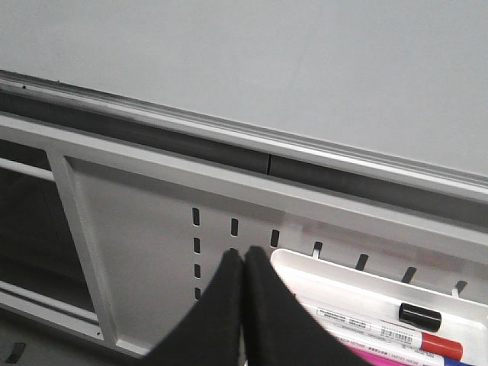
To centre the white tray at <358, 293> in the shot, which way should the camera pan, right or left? Right.
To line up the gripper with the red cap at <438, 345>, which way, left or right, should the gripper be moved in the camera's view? Right.
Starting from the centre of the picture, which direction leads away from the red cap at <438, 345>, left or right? Left.
